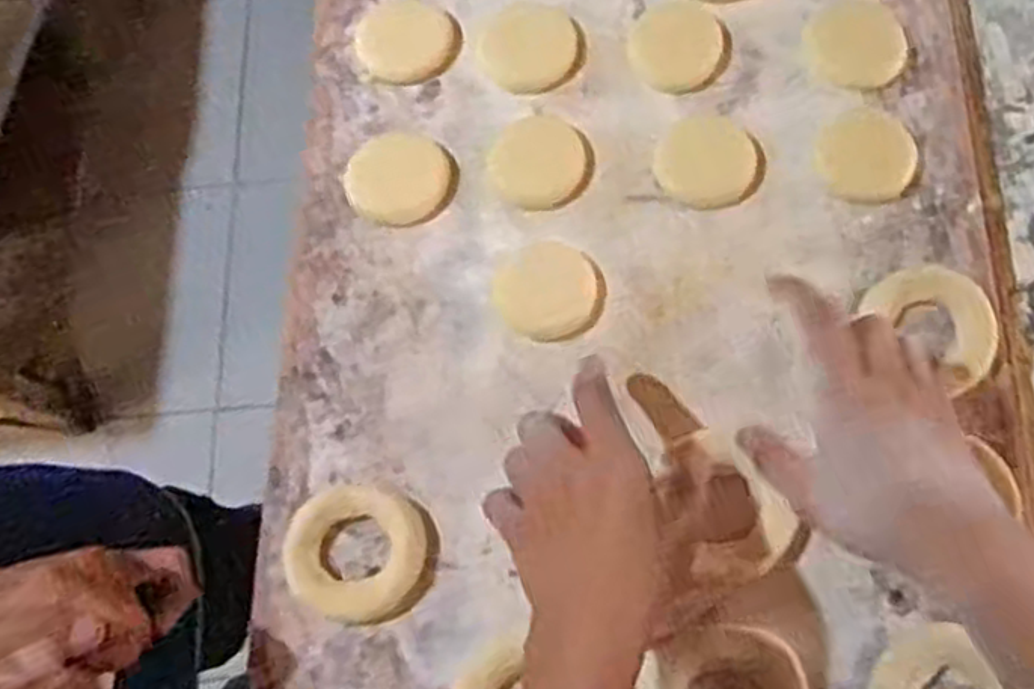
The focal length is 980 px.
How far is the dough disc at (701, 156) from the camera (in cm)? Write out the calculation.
Edges: (653, 161), (763, 161)
Real size ≈ 6.9 cm
Size in pixels = 763 - 653 = 110 px
Distance = focal length * real size / size in pixels = 980 * 6.9 / 110 = 61.5 cm
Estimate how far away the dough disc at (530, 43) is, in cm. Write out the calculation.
Edges: (475, 48), (585, 48)
Real size ≈ 7.3 cm
Size in pixels = 585 - 475 = 110 px
Distance = focal length * real size / size in pixels = 980 * 7.3 / 110 = 65.0 cm
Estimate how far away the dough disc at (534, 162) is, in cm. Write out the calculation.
Edges: (487, 162), (593, 162)
Real size ≈ 6.6 cm
Size in pixels = 593 - 487 = 106 px
Distance = focal length * real size / size in pixels = 980 * 6.6 / 106 = 61.0 cm
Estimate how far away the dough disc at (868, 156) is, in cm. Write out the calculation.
Edges: (817, 156), (919, 156)
Real size ≈ 6.4 cm
Size in pixels = 919 - 817 = 102 px
Distance = focal length * real size / size in pixels = 980 * 6.4 / 102 = 61.5 cm
